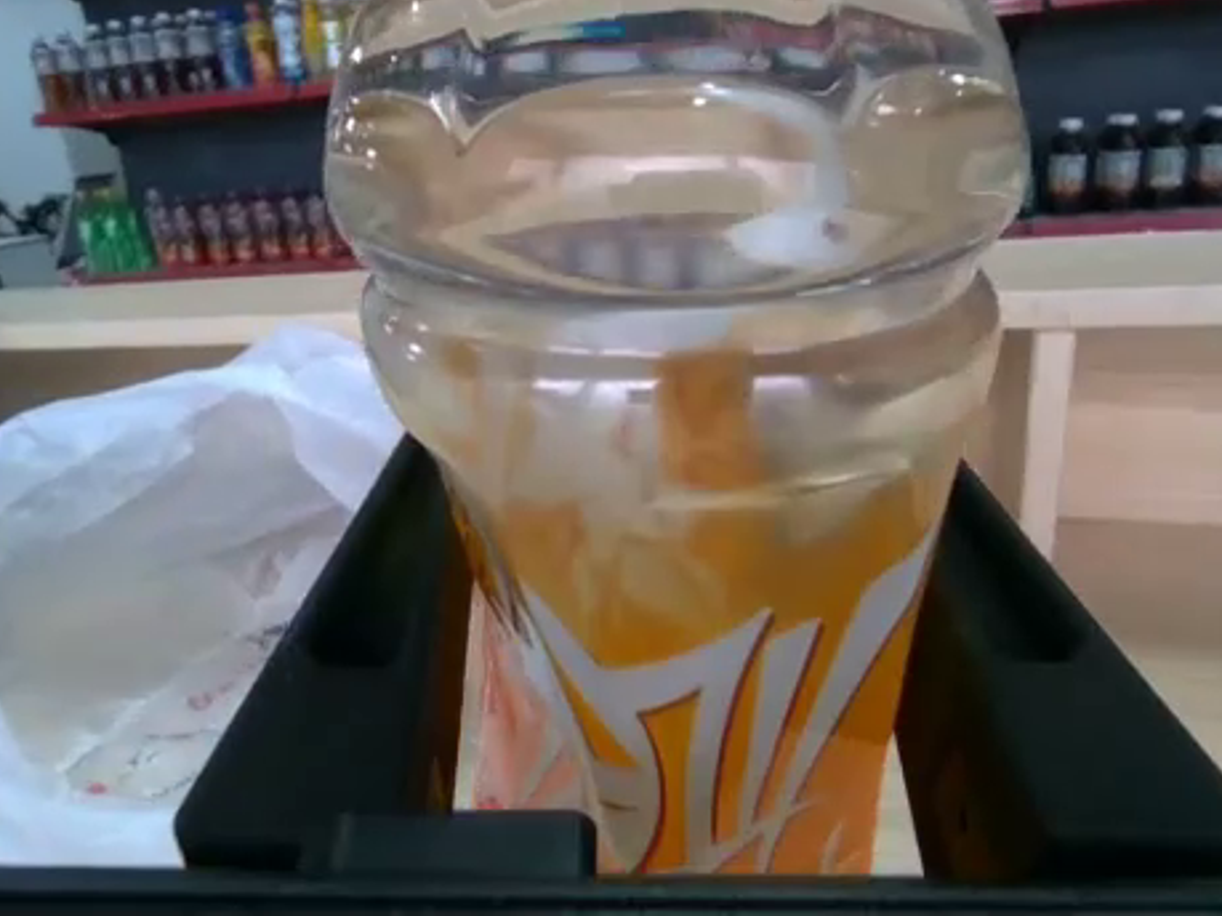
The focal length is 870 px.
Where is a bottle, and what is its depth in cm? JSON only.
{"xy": [1068, 145], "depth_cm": 166.2}
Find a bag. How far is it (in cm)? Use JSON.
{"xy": [91, 555], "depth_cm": 54.0}
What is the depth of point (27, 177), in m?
3.178
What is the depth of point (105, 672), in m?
0.504
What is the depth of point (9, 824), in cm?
36.3
